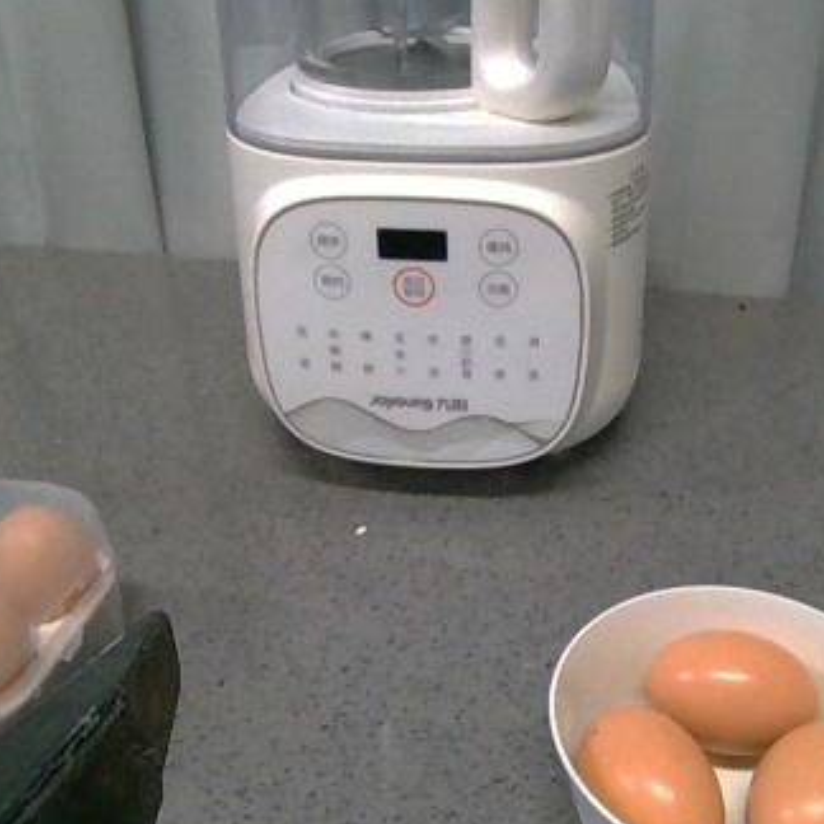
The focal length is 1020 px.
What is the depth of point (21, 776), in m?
0.075
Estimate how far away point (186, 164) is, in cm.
74.6
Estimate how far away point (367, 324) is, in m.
0.454
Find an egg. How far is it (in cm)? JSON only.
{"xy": [644, 766], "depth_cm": 31.3}
